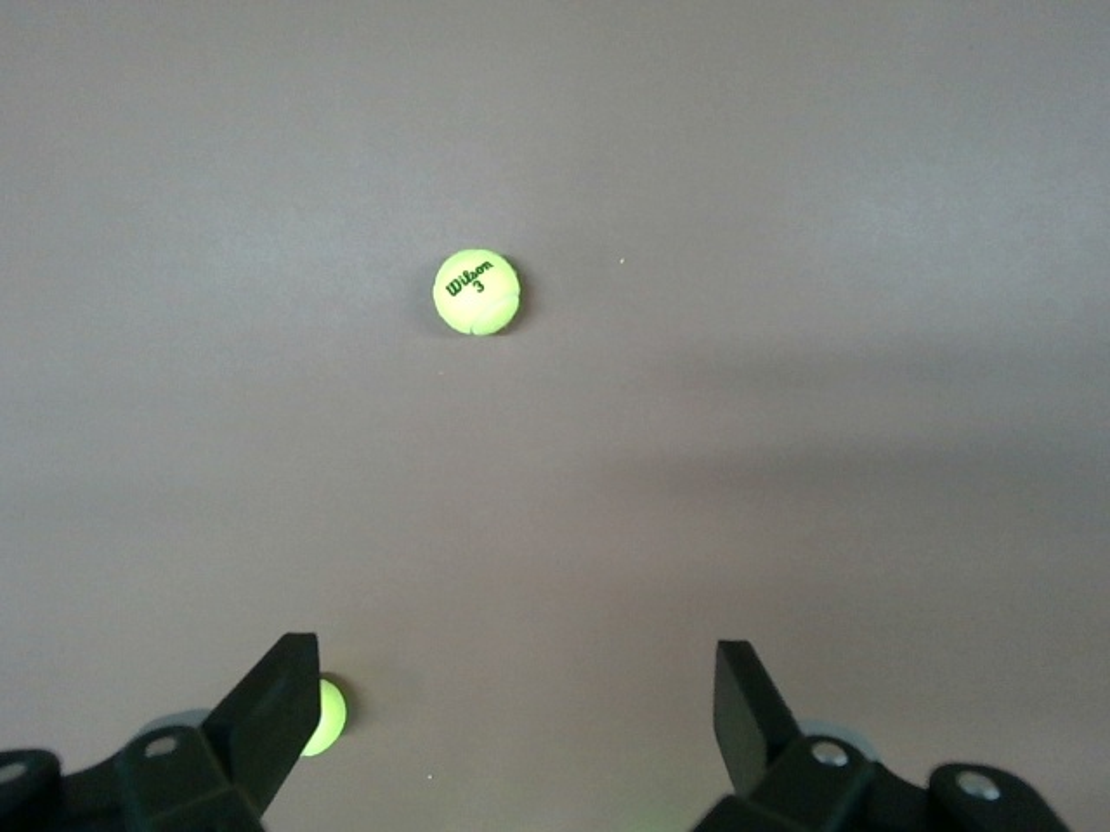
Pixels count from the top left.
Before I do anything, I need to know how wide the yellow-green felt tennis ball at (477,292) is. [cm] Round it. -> 7 centimetres
